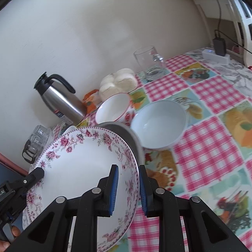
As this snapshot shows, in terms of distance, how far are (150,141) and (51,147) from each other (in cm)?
18.8

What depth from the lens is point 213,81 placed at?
26.4cm

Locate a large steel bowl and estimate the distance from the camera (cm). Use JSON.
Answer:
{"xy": [130, 135], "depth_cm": 22.4}

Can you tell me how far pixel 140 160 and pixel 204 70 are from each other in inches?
14.56

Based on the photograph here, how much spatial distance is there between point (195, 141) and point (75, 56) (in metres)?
0.574

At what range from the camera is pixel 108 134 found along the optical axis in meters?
0.158

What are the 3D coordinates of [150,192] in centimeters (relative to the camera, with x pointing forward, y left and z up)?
(7.0, -1.7, -4.5)

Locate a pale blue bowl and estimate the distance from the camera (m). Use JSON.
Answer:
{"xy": [158, 125], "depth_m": 0.249}

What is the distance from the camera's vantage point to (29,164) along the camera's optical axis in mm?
1061

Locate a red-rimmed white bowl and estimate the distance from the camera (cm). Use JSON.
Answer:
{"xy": [114, 109], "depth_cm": 36.9}

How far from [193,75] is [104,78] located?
34.4 cm

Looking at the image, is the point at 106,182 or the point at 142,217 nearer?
the point at 106,182

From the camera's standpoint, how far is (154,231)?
0.458ft

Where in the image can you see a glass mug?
(149, 62)

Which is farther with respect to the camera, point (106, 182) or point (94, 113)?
point (94, 113)

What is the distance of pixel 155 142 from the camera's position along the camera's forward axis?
22.7 centimetres

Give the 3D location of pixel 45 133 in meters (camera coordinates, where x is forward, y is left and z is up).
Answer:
(0.618, 0.505, -0.038)

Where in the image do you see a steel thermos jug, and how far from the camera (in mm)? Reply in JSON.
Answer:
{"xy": [60, 99], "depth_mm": 431}

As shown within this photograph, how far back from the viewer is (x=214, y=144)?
18.2cm

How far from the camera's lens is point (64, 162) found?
17.5 centimetres

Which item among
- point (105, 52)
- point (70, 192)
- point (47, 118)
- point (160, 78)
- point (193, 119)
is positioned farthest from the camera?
point (47, 118)

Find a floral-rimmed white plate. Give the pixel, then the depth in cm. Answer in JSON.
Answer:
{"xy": [77, 164], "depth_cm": 16.9}

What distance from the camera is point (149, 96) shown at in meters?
0.361
